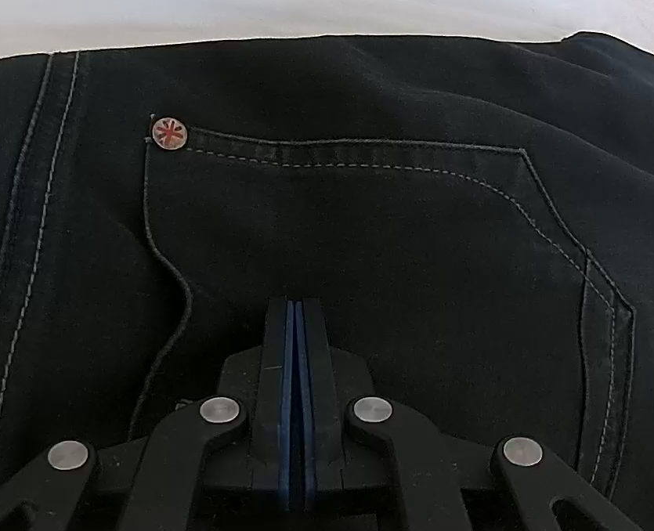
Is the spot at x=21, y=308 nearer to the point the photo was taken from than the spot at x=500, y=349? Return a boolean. True
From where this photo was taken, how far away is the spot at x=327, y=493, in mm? ~72 mm
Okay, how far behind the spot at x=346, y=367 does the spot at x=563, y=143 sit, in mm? ~73 mm
